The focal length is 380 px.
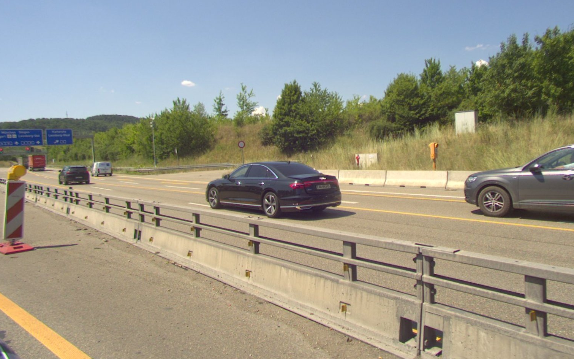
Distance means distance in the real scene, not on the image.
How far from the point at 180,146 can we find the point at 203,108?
10.7 meters

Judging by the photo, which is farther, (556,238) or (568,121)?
(568,121)

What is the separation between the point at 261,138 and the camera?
55.6 m

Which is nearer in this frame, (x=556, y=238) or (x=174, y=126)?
(x=556, y=238)

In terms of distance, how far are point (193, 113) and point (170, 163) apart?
1113 centimetres

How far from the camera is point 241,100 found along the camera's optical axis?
6929cm

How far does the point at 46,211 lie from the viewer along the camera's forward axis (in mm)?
13218

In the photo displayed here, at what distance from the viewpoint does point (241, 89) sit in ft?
228

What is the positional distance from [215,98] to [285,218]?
6783cm

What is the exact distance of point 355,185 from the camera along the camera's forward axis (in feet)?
26.8

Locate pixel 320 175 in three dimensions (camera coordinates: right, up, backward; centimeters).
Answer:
(81, 9, -900)

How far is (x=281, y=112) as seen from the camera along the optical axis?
50.6 m

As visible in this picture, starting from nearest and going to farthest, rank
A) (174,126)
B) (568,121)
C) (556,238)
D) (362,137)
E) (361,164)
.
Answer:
(556,238) < (568,121) < (361,164) < (362,137) < (174,126)

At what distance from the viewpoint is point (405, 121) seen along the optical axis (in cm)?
4035

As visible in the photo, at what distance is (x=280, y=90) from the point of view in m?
51.6

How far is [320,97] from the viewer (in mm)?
52088

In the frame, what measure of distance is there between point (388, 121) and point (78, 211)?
116 ft

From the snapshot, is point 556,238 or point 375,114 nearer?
point 556,238

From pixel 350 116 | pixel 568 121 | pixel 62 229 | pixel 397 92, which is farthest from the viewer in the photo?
pixel 350 116

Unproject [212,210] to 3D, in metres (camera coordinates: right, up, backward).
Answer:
(-2.28, -0.92, -11.76)

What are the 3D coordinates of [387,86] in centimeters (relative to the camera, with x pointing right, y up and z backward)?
(1192, 1069, -4418)

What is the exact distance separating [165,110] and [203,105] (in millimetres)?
6382

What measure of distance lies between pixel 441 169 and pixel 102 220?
1449 centimetres
